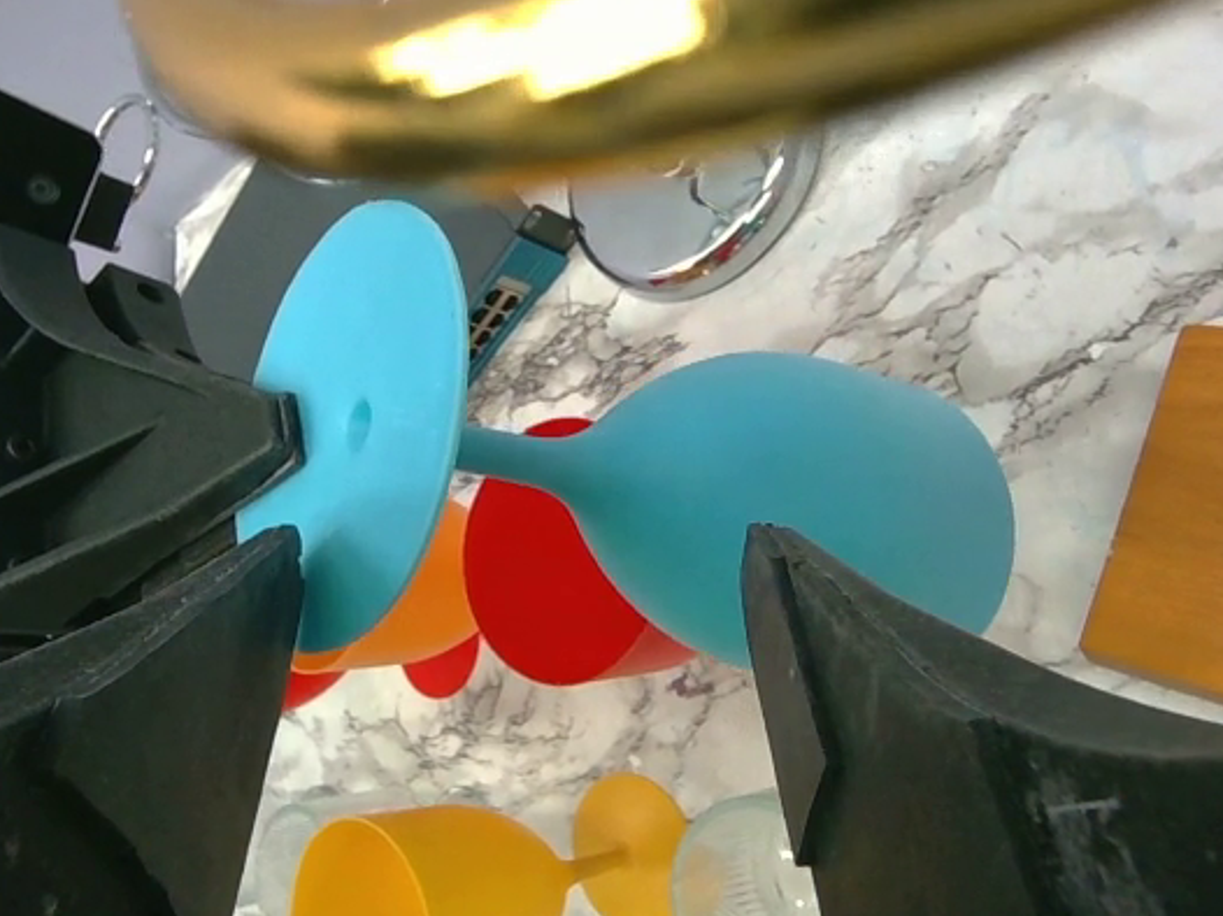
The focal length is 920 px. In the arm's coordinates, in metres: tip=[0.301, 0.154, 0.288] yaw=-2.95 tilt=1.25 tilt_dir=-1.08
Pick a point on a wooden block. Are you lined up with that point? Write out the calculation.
Wooden block: at (1198, 607)
Going straight down, the gripper lands at: (531, 553)
Gap right in the picture ≈ 0.058 m
Gap up in the picture ≈ -0.001 m
Picture right, in the arm's axes = (cos(yaw), sin(yaw)) = (cos(-2.95), sin(-2.95)) = (-0.982, -0.190)
Picture up, in the arm's axes = (-sin(yaw), cos(yaw)) = (0.190, -0.982)
Move = gap right × picture right + gap up × picture up = 0.058 × (-0.982, -0.190) + (-0.001) × (0.190, -0.982) = (-0.057, -0.010) m
Target = tip + move = (0.301, 0.154) + (-0.057, -0.010) = (0.244, 0.144) m
Distance to move = √((-0.057)² + (-0.010)²) = 0.058 m
Lined up (within 0.02 m)? 0.058 ≥ 0.02, so no
